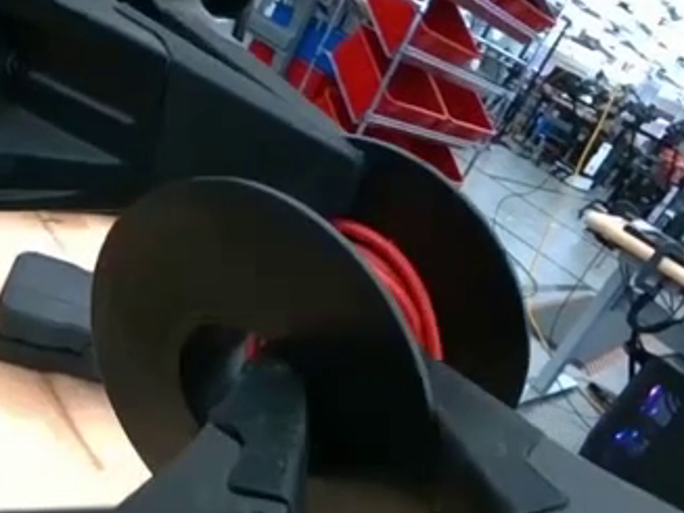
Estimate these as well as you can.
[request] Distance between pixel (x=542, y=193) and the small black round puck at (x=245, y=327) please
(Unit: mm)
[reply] It's about 5272 millimeters.
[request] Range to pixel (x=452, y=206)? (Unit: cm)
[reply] Looks like 11.3 centimeters.
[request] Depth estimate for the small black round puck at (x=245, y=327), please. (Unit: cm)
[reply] Depth: 10.0 centimeters.
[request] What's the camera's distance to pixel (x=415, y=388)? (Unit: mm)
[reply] Around 86 millimeters.
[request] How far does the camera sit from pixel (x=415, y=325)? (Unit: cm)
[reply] It's roughly 11.1 centimeters from the lens.
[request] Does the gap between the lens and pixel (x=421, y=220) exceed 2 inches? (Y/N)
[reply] Y
